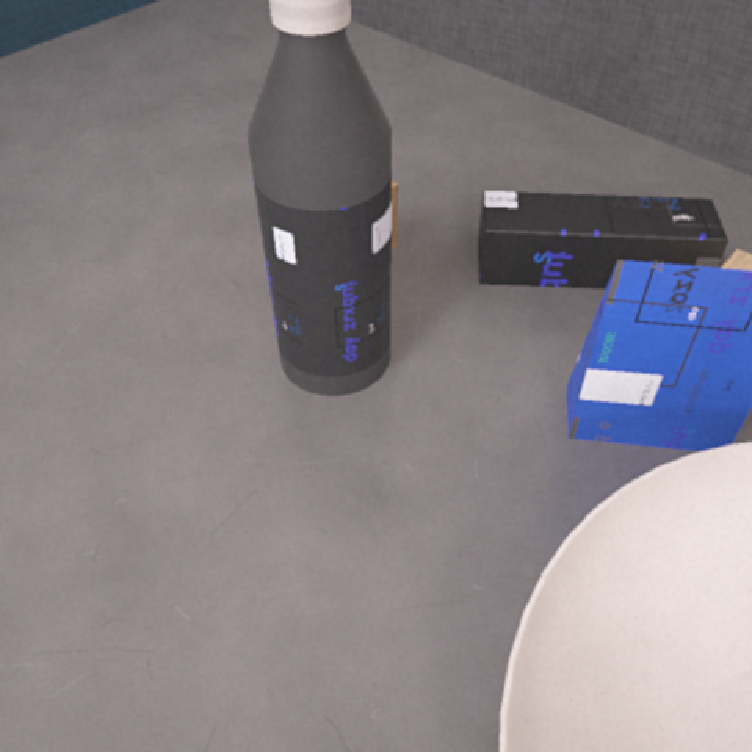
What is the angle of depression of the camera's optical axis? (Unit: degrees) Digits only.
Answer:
47
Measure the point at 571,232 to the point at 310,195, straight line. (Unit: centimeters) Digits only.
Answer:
18.3
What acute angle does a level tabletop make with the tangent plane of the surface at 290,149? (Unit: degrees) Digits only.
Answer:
66
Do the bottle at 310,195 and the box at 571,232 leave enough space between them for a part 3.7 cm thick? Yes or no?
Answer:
yes
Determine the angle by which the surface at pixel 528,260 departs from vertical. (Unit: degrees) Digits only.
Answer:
0
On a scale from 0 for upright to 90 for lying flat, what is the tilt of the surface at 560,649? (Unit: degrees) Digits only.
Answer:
41
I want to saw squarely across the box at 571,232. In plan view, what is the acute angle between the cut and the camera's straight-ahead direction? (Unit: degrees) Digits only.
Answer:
4
